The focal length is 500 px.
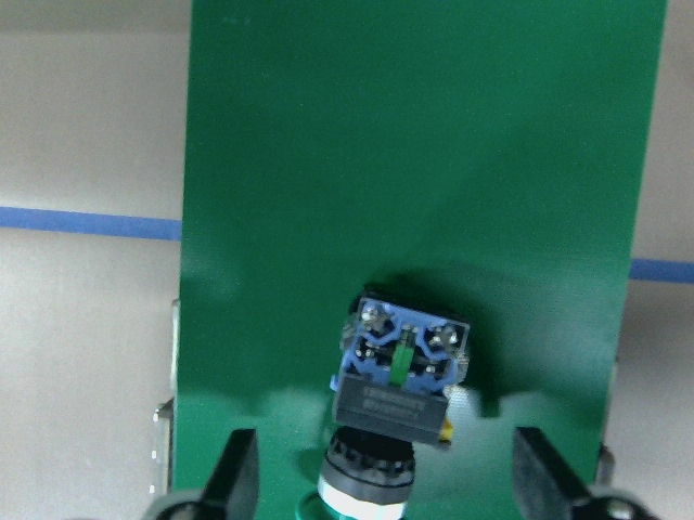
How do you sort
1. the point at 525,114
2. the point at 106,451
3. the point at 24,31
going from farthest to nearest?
the point at 106,451, the point at 24,31, the point at 525,114

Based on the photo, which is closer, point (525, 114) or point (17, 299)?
point (525, 114)

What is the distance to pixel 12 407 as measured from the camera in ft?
0.868

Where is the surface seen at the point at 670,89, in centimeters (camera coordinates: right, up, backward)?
(14.9, 7.9, -23.3)

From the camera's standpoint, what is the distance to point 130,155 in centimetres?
24.7

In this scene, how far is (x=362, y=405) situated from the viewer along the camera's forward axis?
0.152m

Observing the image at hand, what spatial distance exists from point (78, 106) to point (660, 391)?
0.320 meters

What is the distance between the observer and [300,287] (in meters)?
0.176

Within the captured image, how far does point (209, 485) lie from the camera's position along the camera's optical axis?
0.116m

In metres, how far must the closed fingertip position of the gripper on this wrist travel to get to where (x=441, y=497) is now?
0.042

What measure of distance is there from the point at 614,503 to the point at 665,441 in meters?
0.181

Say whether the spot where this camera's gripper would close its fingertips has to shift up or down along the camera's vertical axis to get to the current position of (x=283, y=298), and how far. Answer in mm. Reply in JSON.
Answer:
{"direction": "up", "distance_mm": 45}

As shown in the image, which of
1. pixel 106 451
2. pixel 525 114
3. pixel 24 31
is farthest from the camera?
pixel 106 451

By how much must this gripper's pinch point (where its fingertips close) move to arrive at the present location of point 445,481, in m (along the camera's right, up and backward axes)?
(0.022, -0.022, -0.022)

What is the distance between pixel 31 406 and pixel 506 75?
0.279m

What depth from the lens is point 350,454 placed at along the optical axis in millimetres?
156

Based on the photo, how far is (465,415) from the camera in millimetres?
178

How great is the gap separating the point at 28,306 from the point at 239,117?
171 millimetres

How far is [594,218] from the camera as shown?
169 millimetres

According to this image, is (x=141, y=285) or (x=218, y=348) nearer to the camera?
(x=218, y=348)

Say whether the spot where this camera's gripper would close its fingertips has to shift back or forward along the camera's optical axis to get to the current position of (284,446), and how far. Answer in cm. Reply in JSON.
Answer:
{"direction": "forward", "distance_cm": 2.2}

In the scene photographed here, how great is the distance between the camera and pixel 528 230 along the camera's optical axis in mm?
171

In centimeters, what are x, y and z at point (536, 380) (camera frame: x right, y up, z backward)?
(6.5, -4.3, -17.5)

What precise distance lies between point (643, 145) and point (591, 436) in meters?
0.102

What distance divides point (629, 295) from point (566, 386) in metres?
0.095

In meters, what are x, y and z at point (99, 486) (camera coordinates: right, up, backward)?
(-0.135, -0.122, -0.268)
